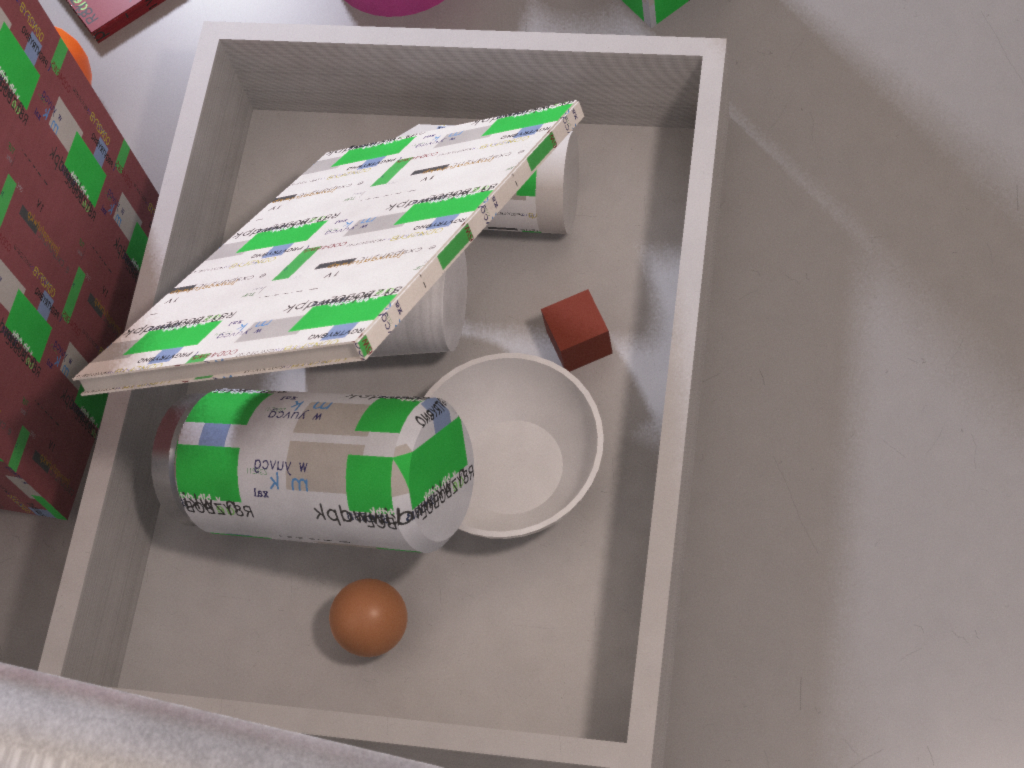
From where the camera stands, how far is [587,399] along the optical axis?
87.7 centimetres

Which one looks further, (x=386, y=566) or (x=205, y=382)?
(x=205, y=382)

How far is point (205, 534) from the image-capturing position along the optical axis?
3.003 ft

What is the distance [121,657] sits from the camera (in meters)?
0.888

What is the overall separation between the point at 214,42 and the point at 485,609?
360 millimetres

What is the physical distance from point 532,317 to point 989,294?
0.819 feet

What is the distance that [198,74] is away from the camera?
3.136 feet

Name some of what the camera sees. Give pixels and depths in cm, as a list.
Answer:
- cube (577, 331): 90.5 cm
- jar (316, 467): 80.9 cm

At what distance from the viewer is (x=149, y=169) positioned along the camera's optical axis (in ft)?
3.362

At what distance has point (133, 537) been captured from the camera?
0.893 metres

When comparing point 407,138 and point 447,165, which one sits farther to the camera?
point 407,138

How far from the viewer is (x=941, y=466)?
879 mm

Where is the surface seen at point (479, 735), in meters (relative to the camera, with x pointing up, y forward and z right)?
(-0.162, 0.776, -0.015)

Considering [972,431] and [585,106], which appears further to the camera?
[585,106]

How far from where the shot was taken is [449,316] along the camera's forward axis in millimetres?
897

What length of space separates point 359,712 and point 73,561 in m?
0.163

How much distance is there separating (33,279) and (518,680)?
1.050 feet

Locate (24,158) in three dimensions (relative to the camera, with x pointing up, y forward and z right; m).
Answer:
(0.111, 0.832, -0.240)
